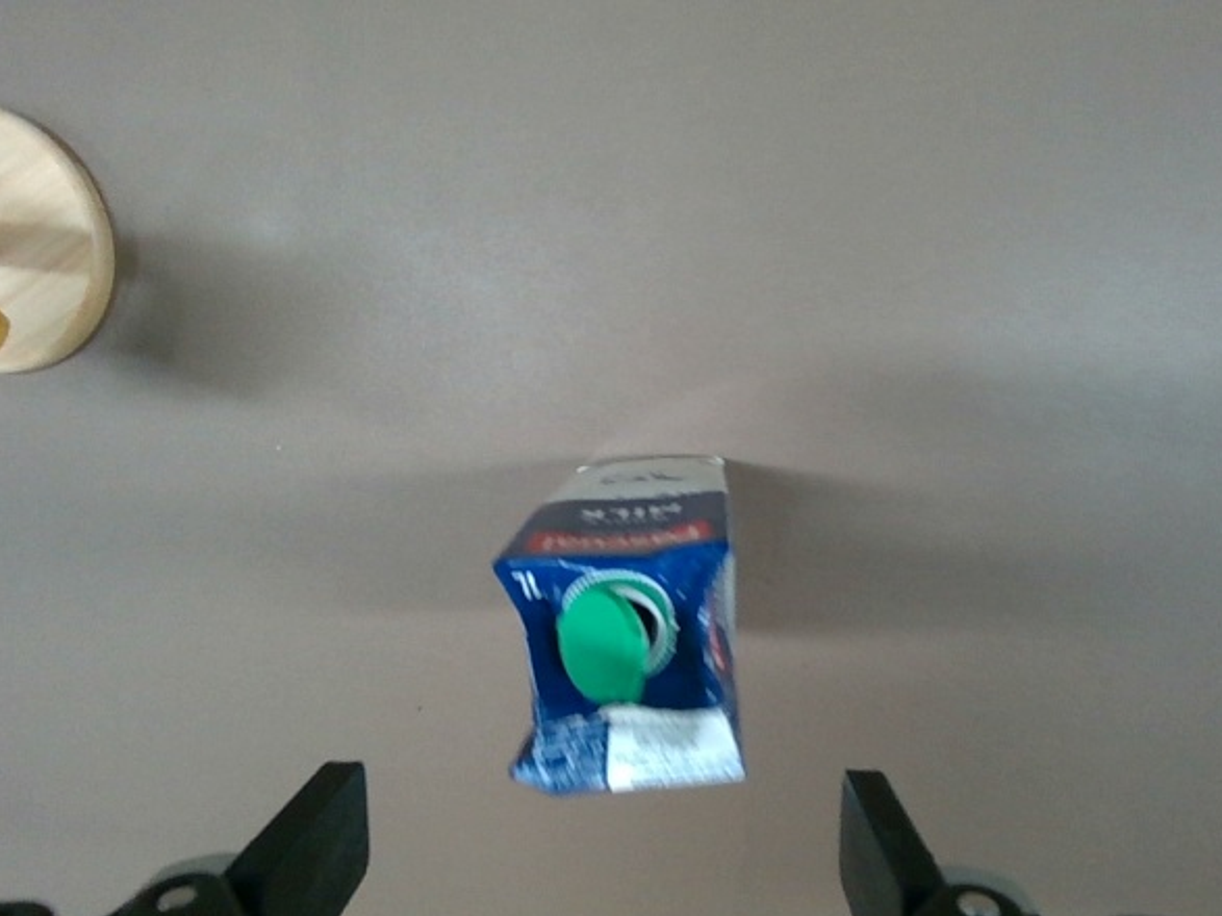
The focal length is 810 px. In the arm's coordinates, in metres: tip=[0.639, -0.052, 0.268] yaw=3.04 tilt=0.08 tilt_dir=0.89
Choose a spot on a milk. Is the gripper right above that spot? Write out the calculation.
Milk: at (621, 650)
Spot straight below the gripper: (628, 700)
Gap right in the image ≈ -0.002 m
Gap up in the image ≈ 0.015 m
Image right, in the arm's axes = (cos(yaw), sin(yaw)) = (cos(3.04), sin(3.04)) = (-0.995, 0.101)
Image up, in the arm's axes = (-sin(yaw), cos(yaw)) = (-0.101, -0.995)
Move = gap right × image right + gap up × image up = -0.002 × (-0.995, 0.101) + 0.015 × (-0.101, -0.995) = (0.000, -0.015) m
Goal = tip + move = (0.639, -0.052) + (0.000, -0.015) = (0.639, -0.067) m
Length of the move = √(0.000² + (-0.015)²) = 0.015 m
Lined up (within 0.02 m)? 0.015 < 0.02, so yes
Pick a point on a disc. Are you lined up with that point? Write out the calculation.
Disc: at (36, 271)
Spot straight below the gripper: (628, 700)
Gap right in the image ≈ -0.298 m
Gap up in the image ≈ 0.146 m
Image right, in the arm's axes = (cos(yaw), sin(yaw)) = (cos(3.04), sin(3.04)) = (-0.995, 0.101)
Image up, in the arm's axes = (-sin(yaw), cos(yaw)) = (-0.101, -0.995)
Move = gap right × image right + gap up × image up = -0.298 × (-0.995, 0.101) + 0.146 × (-0.101, -0.995) = (0.282, -0.175) m
Goal = tip + move = (0.639, -0.052) + (0.282, -0.175) = (0.921, -0.227) m
Length of the move = √(0.282² + (-0.175)²) = 0.332 m
Lined up (within 0.02 m)? 0.332 ≥ 0.02, so no
